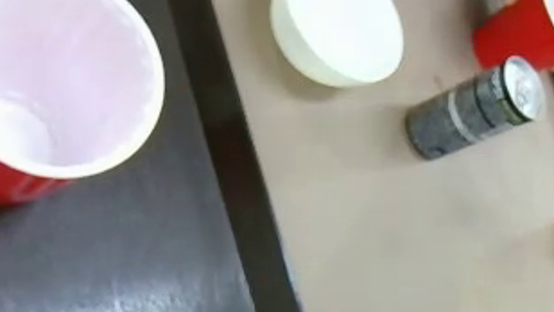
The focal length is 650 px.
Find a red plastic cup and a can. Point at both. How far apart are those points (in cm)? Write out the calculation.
Red plastic cup: at (545, 27), depth ≈ 58.8 cm
Can: at (501, 99), depth ≈ 49.2 cm
Offset in the image plane ≈ 13.0 cm
Depth offset = 58.8 − 49.2 = 9.6 cm
Distance = √(offset in the image plane² + depth offset²) = √(13.0² + 9.6²) = 16.2 cm
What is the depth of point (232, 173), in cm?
43.4
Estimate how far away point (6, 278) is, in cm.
33.5
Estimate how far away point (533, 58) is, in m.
0.622
